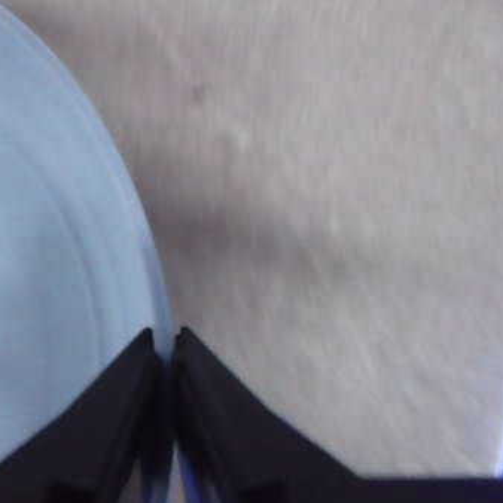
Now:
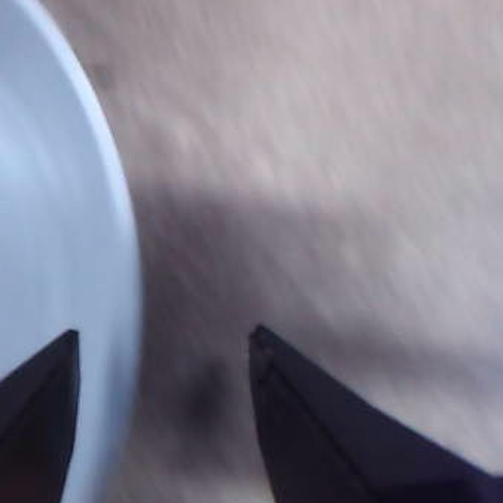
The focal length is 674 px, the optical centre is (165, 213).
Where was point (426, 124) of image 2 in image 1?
[391, 148]
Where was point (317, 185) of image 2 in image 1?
[320, 178]
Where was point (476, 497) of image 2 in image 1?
on the gripper
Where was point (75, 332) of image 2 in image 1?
on the gripper
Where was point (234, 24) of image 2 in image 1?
[282, 74]
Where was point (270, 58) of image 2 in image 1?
[301, 97]
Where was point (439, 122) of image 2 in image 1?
[400, 149]
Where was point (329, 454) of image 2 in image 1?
on the gripper
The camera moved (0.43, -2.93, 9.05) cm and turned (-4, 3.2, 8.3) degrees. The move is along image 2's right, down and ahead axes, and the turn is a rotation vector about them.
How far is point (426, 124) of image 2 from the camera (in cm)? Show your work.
In image 1: (391, 148)
Lens distortion: small
Corrected for the turn = (391, 148) rotated by (4, -3.2, -8.3) degrees = (337, 73)
Parallax in x = 337 - 426 = -89 px
Pixels from centre = 337 - 165 = 172 px
Depth = (focal length × move right - pixels from centre × move ahead) / parallax = (674 × 0.43 - 172 × 9.05) / (-89) = (289.82 - 1556.6) / (-89) = -1266.78 / (-89) = 14.2 cm
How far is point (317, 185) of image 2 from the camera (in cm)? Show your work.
In image 1: (320, 178)
Lens distortion: small
Corrected for the turn = (320, 178) rotated by (4, -3.2, -8.3) degrees = (272, 112)
Parallax in y = 112 - 185 = -73 px
Pixels from centre = 112 - 213 = -101 px
Depth = (focal length × move down - pixels from centre × move ahead) / parallax = (674 × (-2.93) - (-101) × 9.05) / (-73) = (-1974.82 - (-914.05)) / (-73) = -1060.77 / (-73) = 14.5 cm
